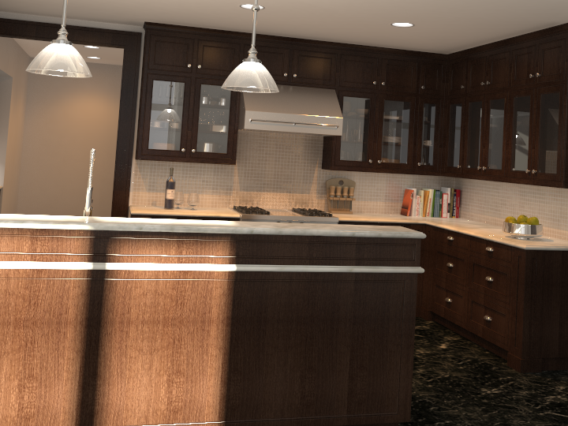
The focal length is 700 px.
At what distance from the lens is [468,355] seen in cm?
556

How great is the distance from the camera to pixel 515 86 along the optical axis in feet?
18.9

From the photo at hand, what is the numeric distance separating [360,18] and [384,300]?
259 centimetres

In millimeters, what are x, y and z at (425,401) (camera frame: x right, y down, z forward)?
(876, 1151, 4471)

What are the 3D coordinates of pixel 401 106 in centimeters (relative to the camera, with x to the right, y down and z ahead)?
(118, -106, 690)

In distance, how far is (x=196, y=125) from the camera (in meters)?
6.42

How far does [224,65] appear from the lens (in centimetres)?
643

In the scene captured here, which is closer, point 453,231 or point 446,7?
point 446,7

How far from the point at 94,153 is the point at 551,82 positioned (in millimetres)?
3516

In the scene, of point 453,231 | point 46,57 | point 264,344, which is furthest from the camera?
point 453,231

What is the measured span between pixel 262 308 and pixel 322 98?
133 inches

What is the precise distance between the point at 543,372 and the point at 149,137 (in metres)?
3.78

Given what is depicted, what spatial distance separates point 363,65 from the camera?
22.2ft

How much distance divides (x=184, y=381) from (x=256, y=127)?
10.3ft

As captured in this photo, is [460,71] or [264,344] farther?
[460,71]

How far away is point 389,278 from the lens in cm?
376

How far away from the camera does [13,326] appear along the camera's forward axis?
132 inches

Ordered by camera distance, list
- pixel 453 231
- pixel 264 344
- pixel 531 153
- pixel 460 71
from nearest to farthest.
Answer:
pixel 264 344 < pixel 531 153 < pixel 453 231 < pixel 460 71

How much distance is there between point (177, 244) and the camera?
11.4ft

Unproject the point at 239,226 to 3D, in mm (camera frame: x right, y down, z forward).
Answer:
(-225, 62, 3596)

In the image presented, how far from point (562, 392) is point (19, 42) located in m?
6.78

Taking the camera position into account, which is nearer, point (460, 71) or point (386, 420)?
point (386, 420)

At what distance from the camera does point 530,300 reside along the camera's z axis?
5147mm
